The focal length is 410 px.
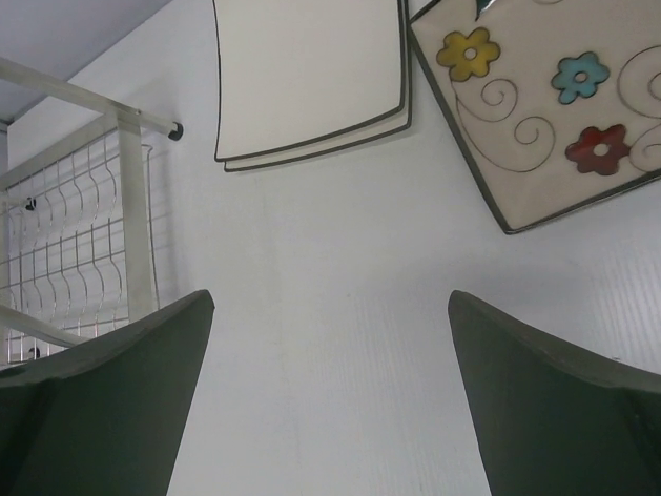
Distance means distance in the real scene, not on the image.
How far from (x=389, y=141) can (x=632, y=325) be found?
23.9cm

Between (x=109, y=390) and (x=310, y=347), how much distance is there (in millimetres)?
330

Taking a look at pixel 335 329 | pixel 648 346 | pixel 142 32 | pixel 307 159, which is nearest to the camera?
pixel 648 346

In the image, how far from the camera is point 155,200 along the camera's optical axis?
0.545m

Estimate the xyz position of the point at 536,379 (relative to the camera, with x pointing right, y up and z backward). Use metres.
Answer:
(0.044, -0.028, -0.086)

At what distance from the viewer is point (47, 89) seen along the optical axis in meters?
0.400

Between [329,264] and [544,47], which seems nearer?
[544,47]

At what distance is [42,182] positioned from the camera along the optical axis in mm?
682

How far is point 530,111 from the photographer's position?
0.312 meters

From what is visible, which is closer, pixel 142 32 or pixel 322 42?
pixel 322 42

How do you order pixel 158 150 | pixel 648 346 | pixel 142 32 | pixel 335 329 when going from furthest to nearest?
1. pixel 142 32
2. pixel 158 150
3. pixel 335 329
4. pixel 648 346

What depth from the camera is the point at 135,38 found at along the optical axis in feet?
1.977

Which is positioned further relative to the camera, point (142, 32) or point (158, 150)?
point (142, 32)

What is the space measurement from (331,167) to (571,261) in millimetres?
227

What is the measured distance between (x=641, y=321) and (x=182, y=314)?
300 millimetres

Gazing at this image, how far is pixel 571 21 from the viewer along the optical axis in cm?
30.3

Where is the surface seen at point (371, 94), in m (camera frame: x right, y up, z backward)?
(0.036, 0.137, -0.365)

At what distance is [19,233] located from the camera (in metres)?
0.730

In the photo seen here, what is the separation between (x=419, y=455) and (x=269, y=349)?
0.587 ft

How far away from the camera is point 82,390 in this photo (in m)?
0.075

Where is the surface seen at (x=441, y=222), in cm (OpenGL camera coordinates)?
(9.5, 2.2, -35.0)

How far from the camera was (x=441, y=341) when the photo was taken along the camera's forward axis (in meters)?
0.341

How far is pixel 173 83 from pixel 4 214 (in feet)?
1.338
